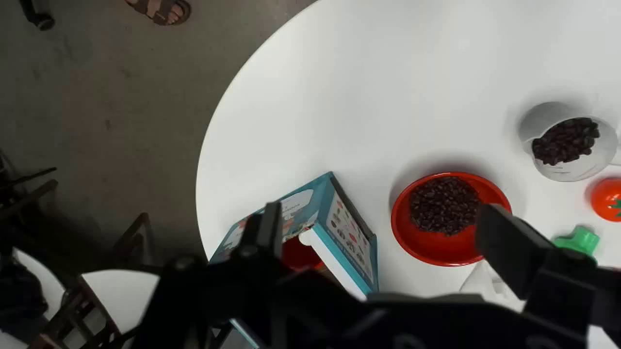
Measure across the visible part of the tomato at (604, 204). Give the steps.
True size ~ 5.7 cm
Opposite edges: (604, 178), (604, 219)
Apparent size = 219 - 178 = 41 px
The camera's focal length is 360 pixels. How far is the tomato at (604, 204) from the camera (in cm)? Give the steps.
Depth = focal length * true size / apparent size = 360 * 5.7 / 41 = 50.0 cm
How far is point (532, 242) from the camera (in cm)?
12.6
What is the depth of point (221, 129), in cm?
59.5
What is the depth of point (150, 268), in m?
1.467
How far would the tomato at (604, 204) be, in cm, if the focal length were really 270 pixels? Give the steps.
Depth = focal length * true size / apparent size = 270 * 5.7 / 41 = 37.5 cm
